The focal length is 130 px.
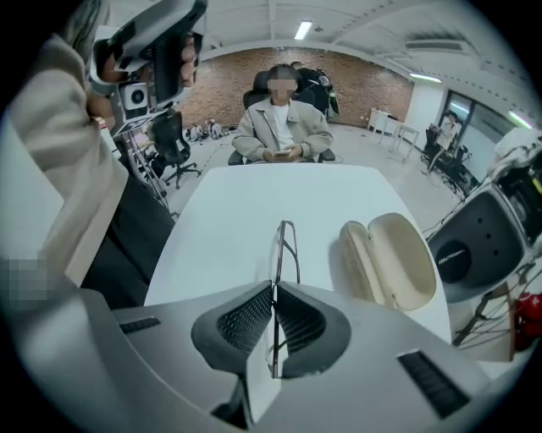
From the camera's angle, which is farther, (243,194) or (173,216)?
(173,216)

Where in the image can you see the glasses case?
(390, 259)

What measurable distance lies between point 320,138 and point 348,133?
3.296m

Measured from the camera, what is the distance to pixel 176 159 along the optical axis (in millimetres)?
1466

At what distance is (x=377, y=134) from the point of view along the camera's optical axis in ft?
9.520

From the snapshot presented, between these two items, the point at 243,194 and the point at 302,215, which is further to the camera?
the point at 243,194

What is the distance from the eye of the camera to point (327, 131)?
2.277ft

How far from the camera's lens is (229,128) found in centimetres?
323.4

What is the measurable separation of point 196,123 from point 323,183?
4.883 metres

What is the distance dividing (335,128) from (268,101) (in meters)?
3.433

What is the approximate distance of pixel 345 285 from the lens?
0.171 metres

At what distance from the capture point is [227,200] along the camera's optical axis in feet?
0.990

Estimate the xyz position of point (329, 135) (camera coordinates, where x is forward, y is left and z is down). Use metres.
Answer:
(0.698, -0.367, -0.524)

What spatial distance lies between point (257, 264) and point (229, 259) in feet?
0.167

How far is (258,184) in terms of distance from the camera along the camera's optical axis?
33.3 centimetres

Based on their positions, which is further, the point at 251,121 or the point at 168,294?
the point at 251,121

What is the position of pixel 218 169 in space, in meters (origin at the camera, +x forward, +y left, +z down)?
(0.401, 0.182, -0.163)

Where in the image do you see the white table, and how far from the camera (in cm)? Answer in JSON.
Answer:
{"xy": [228, 211], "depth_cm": 27.9}

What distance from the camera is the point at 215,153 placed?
90.36 inches
